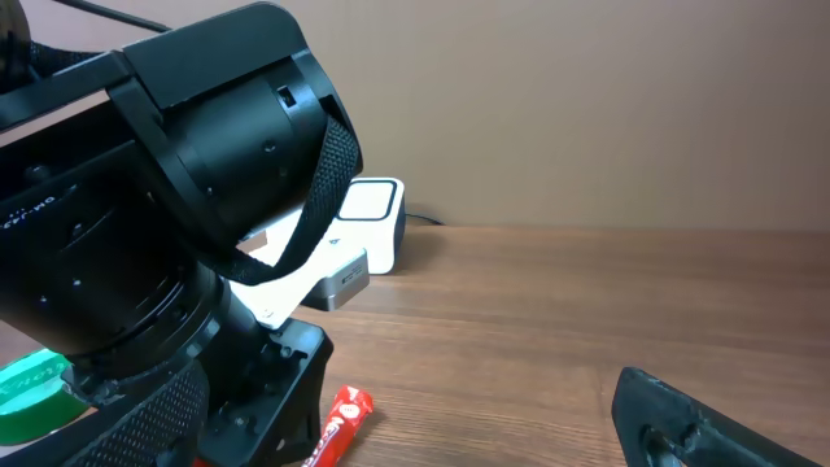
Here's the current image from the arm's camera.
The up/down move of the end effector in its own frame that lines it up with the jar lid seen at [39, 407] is 12.7 centimeters down.
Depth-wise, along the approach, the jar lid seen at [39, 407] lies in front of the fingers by 10.9 centimeters.
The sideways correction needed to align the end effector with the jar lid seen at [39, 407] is 22.1 centimeters left.
